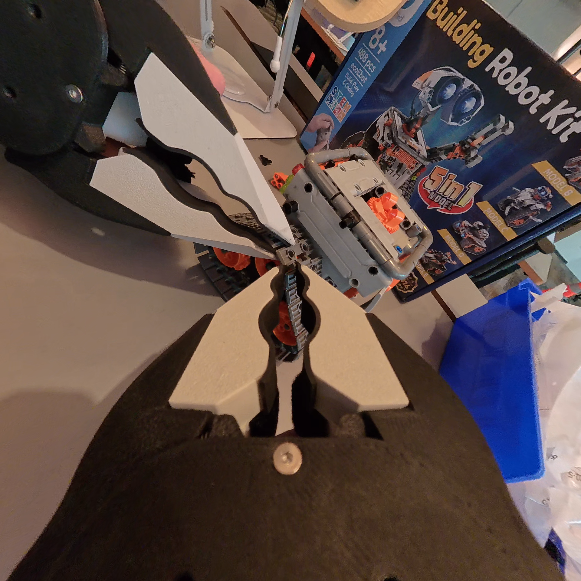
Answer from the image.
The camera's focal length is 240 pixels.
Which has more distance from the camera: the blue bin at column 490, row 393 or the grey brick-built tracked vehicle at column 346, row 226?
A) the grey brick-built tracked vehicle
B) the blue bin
B
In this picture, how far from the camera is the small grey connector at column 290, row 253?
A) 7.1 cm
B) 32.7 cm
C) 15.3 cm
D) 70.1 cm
C
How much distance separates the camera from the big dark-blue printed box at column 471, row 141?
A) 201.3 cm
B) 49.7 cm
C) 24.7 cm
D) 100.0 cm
C
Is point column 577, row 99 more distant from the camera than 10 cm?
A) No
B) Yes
B
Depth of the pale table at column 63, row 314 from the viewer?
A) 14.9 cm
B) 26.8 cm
A
